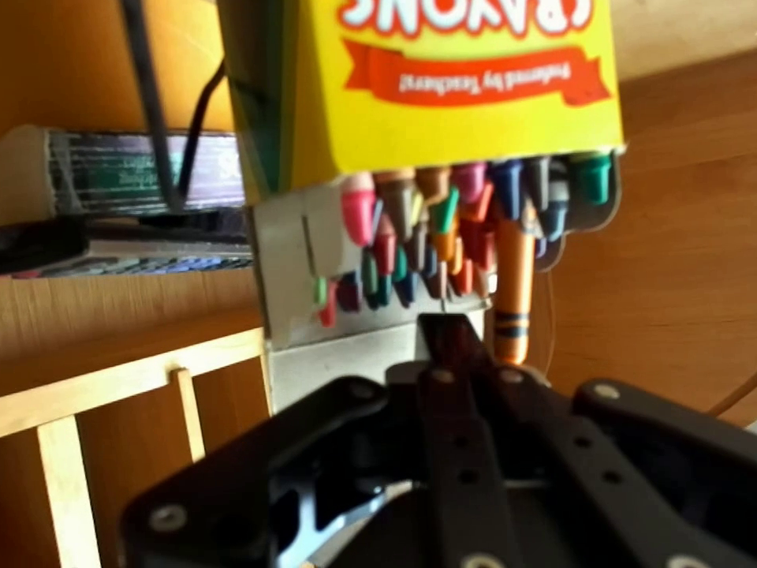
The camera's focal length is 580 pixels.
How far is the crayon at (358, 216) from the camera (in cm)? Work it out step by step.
Actual size ≈ 1.3 cm
Opposite edges: (358, 174), (358, 245)
Apparent size = 245 - 174 = 71 px
Depth = focal length × actual size / apparent size = 580 × 1.3 / 71 = 10.6 cm
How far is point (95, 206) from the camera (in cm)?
16.6
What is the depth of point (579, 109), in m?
0.123
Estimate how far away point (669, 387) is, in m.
0.492
